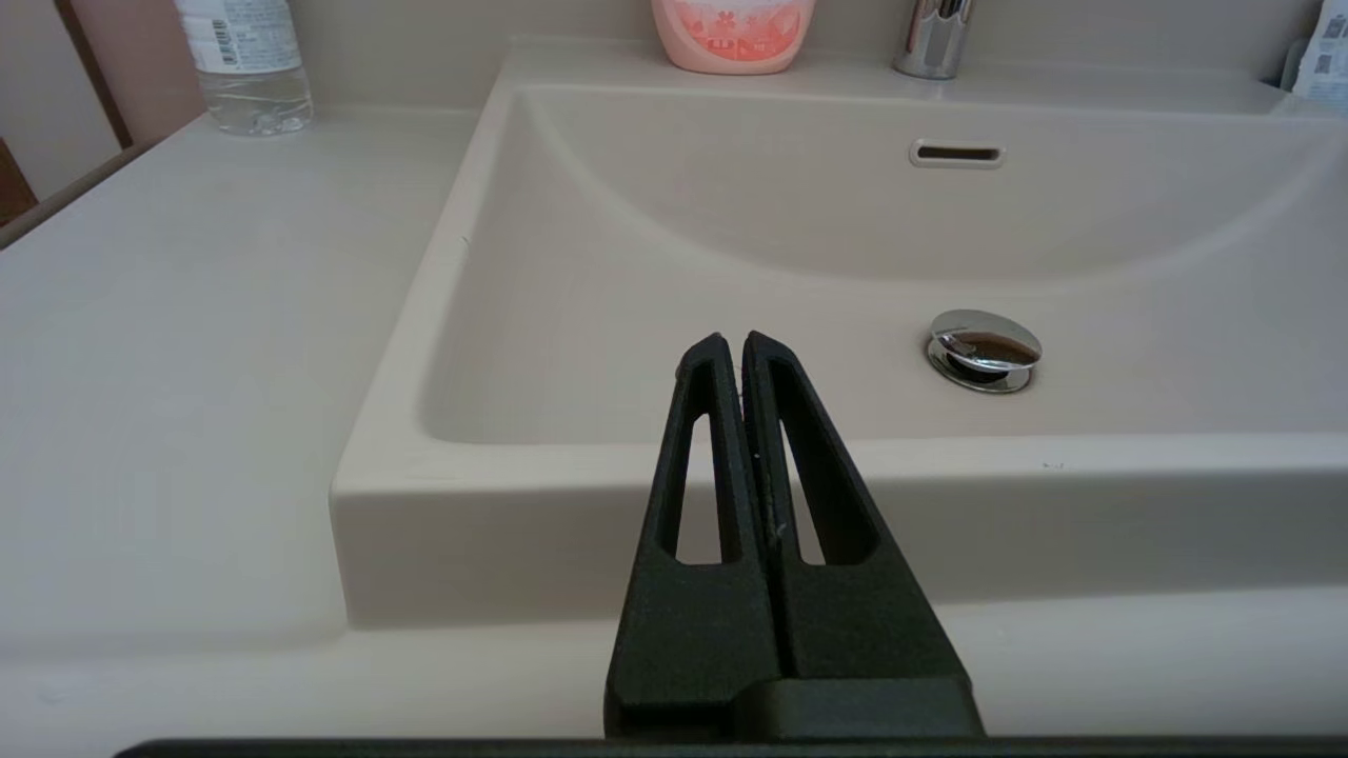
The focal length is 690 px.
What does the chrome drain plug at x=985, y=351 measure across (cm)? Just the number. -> 6.3
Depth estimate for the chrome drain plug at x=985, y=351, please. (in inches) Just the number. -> 16.8
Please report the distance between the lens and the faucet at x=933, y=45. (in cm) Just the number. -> 49.5
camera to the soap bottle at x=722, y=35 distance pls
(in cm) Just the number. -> 45.7
